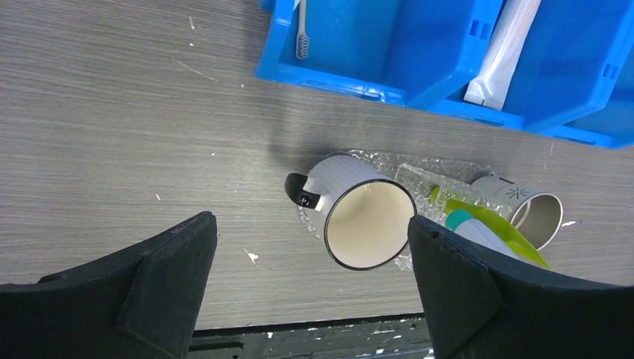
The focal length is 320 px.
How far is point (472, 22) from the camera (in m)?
0.234
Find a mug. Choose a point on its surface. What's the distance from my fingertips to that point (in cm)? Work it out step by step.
Where the fingertips would meet: at (311, 220), depth ≈ 14.9 cm
Mug: at (359, 206), depth ≈ 37.7 cm
Ahead = object depth - fingertip depth = 37.7 - 14.9 = 22.8 cm
Right of the fingertips ≈ 5.3 cm
Down from the fingertips ≈ 1.0 cm
Straight-line distance = √(ahead² + right² + down²) = √(22.8² + 5.3² + 1.0²) = 23.4 cm
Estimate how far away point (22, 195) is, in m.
0.288
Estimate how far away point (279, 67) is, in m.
0.259
